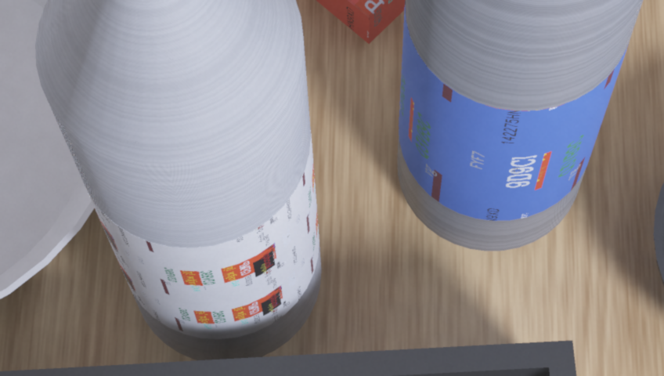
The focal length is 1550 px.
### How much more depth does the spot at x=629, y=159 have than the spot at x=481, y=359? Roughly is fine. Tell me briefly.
Approximately 0.11 m.

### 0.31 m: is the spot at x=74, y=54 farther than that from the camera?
yes

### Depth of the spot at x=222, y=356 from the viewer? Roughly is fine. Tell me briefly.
Close to 0.69 m.

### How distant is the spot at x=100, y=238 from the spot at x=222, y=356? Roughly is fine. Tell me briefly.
0.09 m

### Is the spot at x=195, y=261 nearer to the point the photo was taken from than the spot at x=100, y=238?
yes

